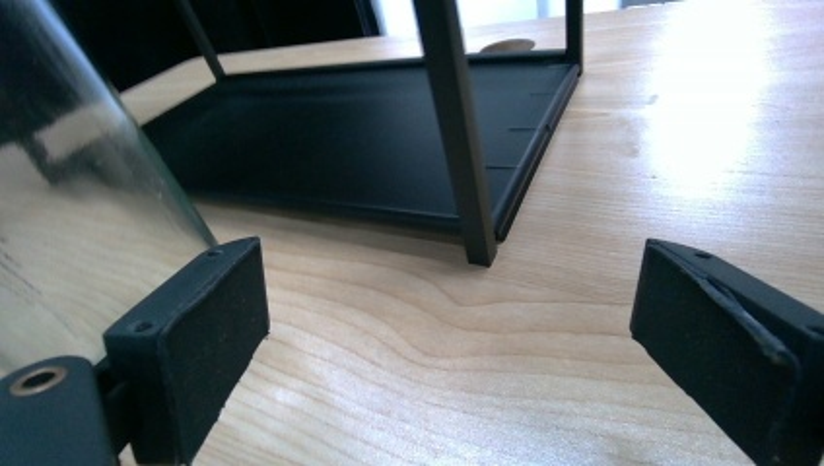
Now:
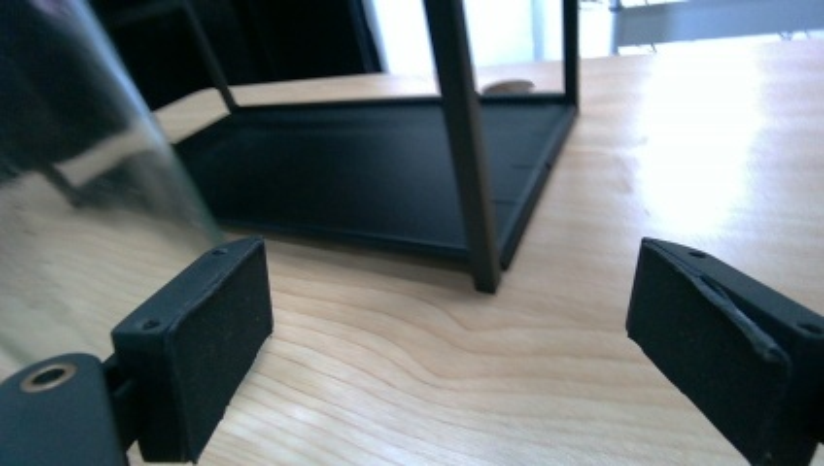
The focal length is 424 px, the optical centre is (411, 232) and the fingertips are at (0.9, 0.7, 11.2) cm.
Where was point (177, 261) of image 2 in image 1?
[146, 236]
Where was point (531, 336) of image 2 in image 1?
[526, 311]
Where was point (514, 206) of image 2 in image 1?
[511, 173]
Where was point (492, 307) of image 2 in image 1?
[486, 280]
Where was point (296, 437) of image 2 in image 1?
[276, 421]
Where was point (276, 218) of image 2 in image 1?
[263, 190]
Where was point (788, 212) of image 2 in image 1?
[809, 172]
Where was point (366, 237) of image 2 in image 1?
[355, 208]
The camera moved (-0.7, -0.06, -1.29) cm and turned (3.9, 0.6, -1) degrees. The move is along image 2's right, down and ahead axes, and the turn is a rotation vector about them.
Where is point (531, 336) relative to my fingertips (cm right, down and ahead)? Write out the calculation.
Same point in image 1: (526, 311)
Lens distortion: small, but there's too little parallax to triangulate reliably
Depth ≈ 16.9 cm
Right of the camera = (x − centre x) × depth ÷ focal length = (531 − 411) × 16.9 ÷ 424 = 4.8 cm
Down from the camera = (y − centre y) × depth ÷ focal length = (336 − 232) × 16.9 ÷ 424 = 4.1 cm
Offset = (right, down, depth) − fingertips = (4.8, 4.1, 16.9) − (0.9, 0.7, 11.2) = (3.9, 3.4, 5.7) cm
Between the fingers? no
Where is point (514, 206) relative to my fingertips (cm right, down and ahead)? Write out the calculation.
Same point in image 1: (511, 173)
Lens distortion: small
Without the rotation = (511, 173) rotated by (-3.9, -0.6, 1) degrees = (506, 204)
Shift in x = 506 − 514 = -8 px, too small to triangulate
Depth ≈ 22.8 cm
Right of the camera = (x − centre x) × depth ÷ focal length = (514 − 411) × 22.8 ÷ 424 = 5.5 cm
Down from the camera = (y − centre y) × depth ÷ focal length = (206 − 232) × 22.8 ÷ 424 = -1.4 cm
Offset = (right, down, depth) − fingertips = (5.5, -1.4, 22.8) − (0.9, 0.7, 11.2) = (4.6, -2.1, 11.6) cm
Between the fingers? no
